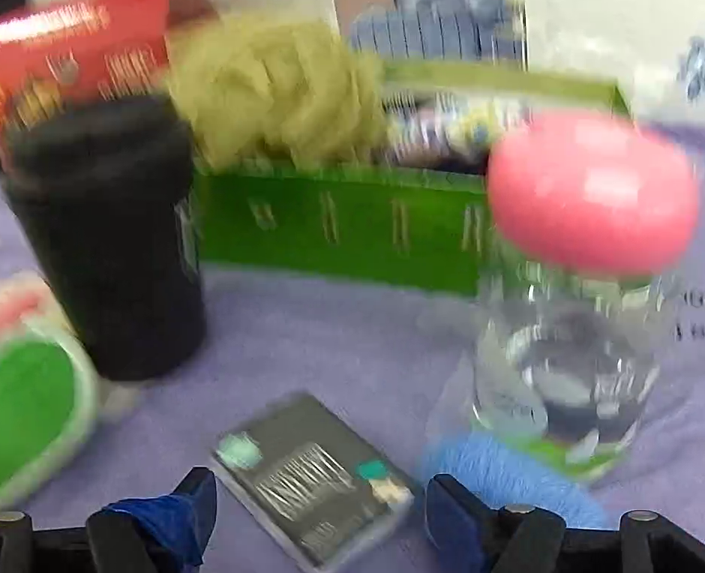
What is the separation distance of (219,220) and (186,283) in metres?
0.076

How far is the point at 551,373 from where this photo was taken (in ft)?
0.539

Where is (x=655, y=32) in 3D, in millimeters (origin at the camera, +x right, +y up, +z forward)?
(265, 229, 402)

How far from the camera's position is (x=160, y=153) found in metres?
0.203

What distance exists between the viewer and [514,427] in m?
0.183

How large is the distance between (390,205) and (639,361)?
0.481ft

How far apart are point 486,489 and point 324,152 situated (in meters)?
0.182

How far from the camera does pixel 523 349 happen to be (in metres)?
0.168

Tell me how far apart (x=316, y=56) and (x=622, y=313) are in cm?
20.3

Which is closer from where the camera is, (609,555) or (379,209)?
(609,555)

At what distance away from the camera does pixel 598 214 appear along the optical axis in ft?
0.433

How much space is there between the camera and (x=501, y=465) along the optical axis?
6.58 inches

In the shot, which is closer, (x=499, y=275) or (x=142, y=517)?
(x=142, y=517)

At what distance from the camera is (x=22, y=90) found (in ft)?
1.473

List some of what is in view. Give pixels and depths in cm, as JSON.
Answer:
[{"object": "bottle", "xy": [574, 321], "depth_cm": 15.4}]

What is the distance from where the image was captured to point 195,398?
0.796ft

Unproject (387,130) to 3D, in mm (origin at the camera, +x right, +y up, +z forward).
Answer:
(18, 81, 281)

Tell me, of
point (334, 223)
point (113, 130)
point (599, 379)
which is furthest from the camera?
point (334, 223)
